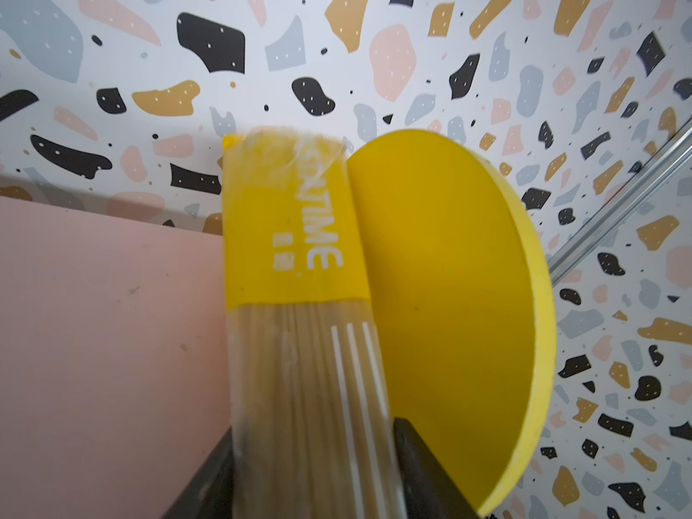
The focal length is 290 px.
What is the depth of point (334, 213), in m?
0.10
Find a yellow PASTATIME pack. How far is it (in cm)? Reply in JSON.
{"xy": [291, 231], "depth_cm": 9.8}
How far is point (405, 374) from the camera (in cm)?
12.2
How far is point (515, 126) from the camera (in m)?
0.39
